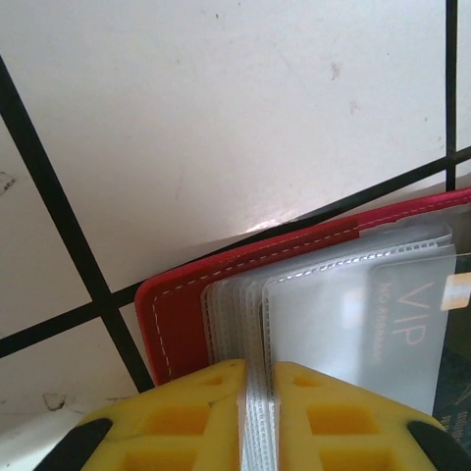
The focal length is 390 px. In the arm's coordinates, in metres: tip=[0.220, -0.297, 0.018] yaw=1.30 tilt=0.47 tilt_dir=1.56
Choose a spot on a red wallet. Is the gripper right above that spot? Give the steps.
Red wallet: at (172, 314)
Where the gripper would land: (259, 379)
Gap right in the image ≈ -0.019 m
Gap up in the image ≈ 0.020 m
Image right, in the arm's axes = (cos(yaw), sin(yaw)) = (cos(1.30), sin(1.30)) = (0.267, 0.964)
Image up, in the arm's axes = (-sin(yaw), cos(yaw)) = (-0.964, 0.267)
Move = gap right × image right + gap up × image up = -0.019 × (0.267, 0.964) + 0.020 × (-0.964, 0.267) = (-0.024, -0.013) m
Target = tip + move = (0.220, -0.297) + (-0.024, -0.013) = (0.196, -0.310) m
Length of the move = √((-0.024)² + (-0.013)²) = 0.027 m
Lined up (within 0.02 m)? 0.027 ≥ 0.02, so no
